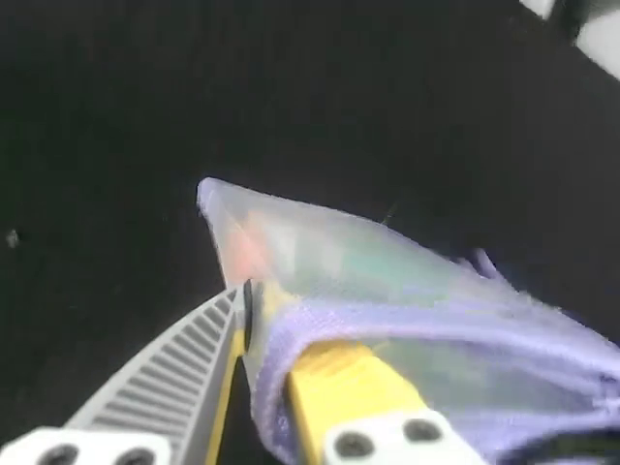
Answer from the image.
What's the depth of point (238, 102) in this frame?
I'd estimate 30.0 cm.

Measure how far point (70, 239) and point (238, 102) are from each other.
Just about 13.8 cm.

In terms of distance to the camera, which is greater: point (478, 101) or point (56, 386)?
Point (478, 101) is further.

